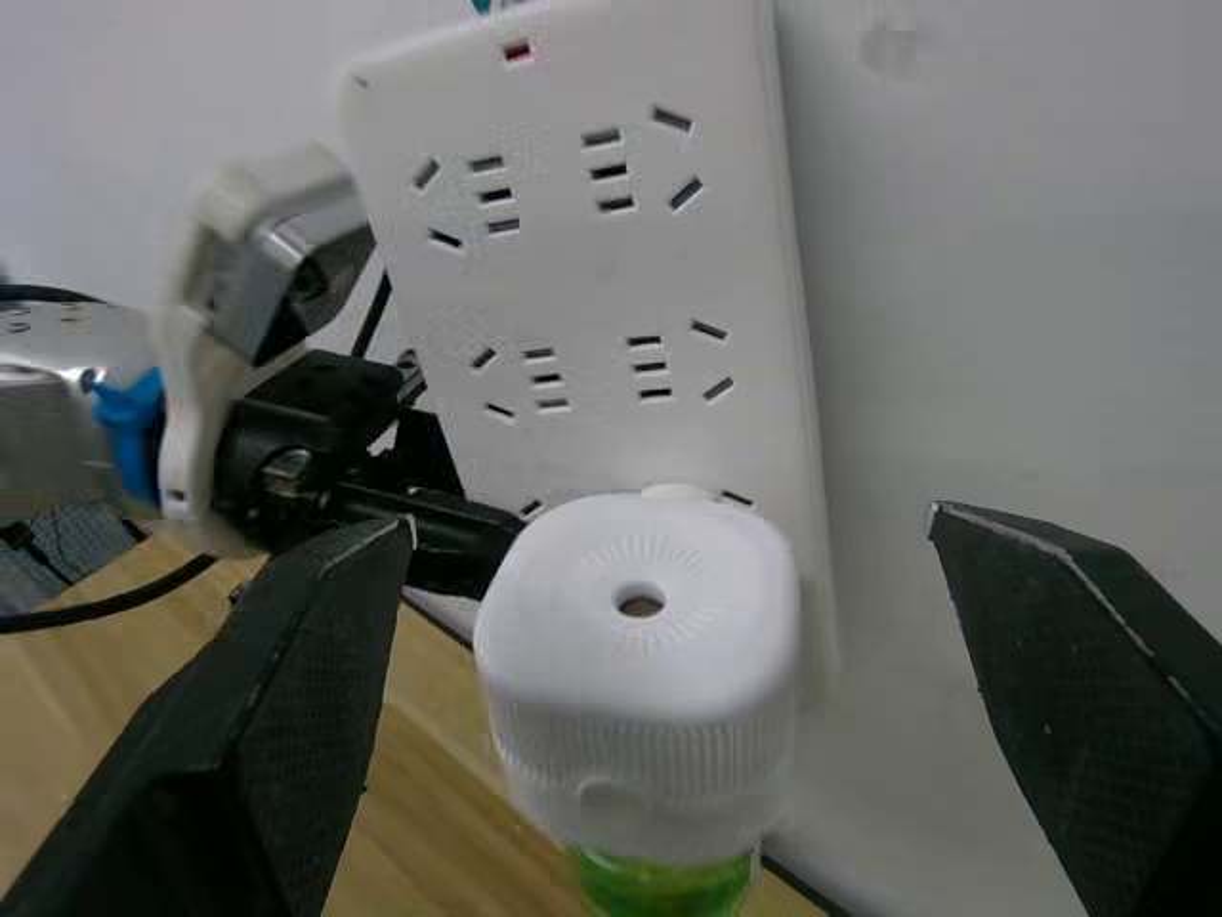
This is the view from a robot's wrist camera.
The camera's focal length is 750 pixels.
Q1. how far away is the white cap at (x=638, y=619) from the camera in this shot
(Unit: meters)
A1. Roughly 0.121 m.

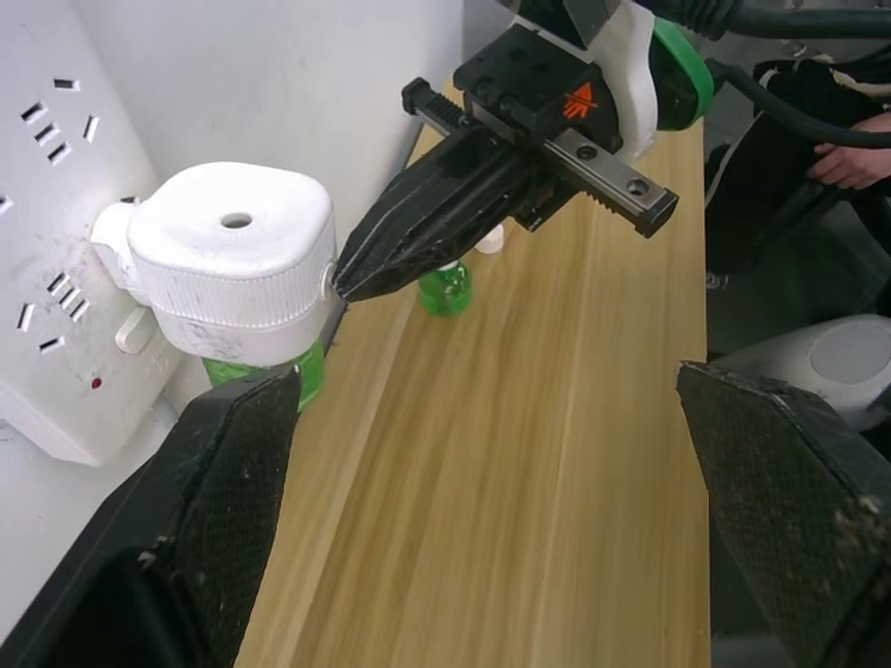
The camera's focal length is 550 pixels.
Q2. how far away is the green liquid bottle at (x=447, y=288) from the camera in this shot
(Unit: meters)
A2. Roughly 0.407 m.

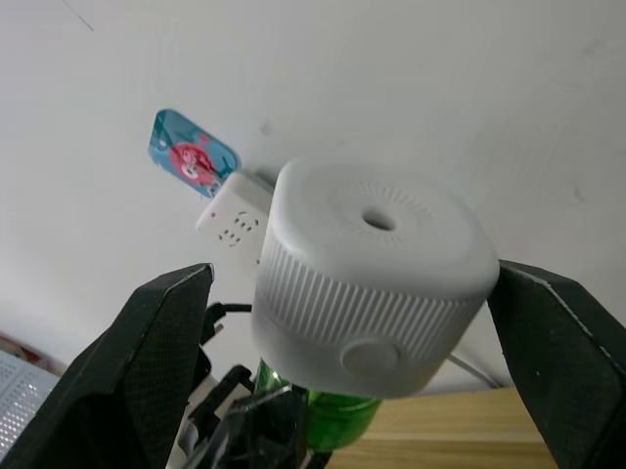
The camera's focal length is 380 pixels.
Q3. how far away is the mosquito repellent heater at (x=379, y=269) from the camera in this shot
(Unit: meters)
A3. Roughly 0.075 m.

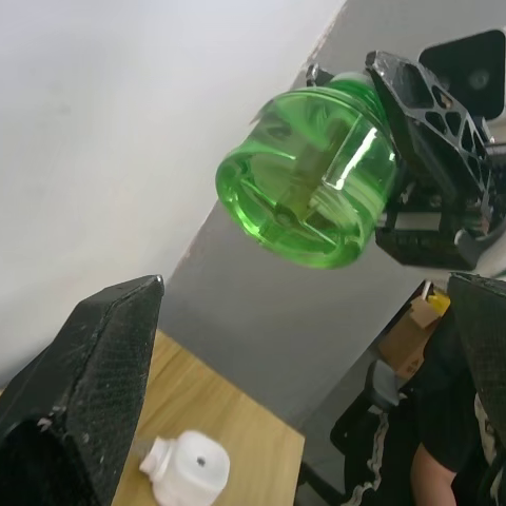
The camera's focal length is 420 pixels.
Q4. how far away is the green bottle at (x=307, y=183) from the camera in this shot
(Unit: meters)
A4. Roughly 0.116 m.

